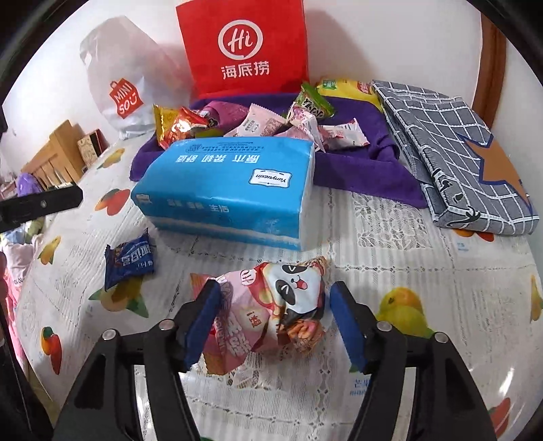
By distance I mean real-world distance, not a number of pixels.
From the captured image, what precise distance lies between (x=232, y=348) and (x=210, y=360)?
0.048ft

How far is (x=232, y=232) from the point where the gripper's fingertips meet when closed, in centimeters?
6.2

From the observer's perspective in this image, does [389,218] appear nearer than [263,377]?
No

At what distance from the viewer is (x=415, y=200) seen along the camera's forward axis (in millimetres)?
185

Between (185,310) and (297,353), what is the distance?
81 millimetres

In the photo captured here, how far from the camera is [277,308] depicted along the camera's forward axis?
0.337 ft

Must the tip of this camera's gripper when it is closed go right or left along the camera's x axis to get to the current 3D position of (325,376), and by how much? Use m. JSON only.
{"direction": "right", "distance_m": 0.031}

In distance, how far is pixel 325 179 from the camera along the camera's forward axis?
20.7 centimetres

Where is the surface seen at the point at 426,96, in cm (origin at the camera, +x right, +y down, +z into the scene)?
(30.3, -27.1, 27.2)

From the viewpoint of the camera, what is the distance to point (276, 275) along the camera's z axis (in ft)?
0.369

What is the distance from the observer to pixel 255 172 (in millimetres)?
143

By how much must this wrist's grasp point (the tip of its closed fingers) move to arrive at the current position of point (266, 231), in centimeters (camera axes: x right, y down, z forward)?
(-0.8, -3.6, 2.3)

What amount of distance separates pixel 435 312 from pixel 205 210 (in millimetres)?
200

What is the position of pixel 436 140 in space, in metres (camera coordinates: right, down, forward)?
(0.238, -0.133, 0.220)

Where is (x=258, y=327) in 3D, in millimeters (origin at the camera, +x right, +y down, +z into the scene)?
(-9, 51, 101)

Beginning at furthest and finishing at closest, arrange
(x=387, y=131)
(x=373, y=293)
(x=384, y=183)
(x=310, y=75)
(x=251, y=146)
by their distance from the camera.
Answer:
(x=310, y=75) → (x=387, y=131) → (x=384, y=183) → (x=251, y=146) → (x=373, y=293)

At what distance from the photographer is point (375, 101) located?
0.306 m

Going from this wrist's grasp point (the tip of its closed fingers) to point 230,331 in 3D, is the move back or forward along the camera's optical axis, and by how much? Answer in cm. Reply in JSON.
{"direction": "back", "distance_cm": 3.0}

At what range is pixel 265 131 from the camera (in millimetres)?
247

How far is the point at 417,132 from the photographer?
191 mm

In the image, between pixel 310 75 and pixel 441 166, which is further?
pixel 310 75

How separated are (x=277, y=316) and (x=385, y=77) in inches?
20.82

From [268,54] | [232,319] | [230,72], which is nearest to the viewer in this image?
[232,319]

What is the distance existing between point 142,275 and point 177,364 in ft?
0.471

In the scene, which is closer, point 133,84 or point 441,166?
point 441,166

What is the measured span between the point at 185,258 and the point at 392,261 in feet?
0.596

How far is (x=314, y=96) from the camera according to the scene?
255mm
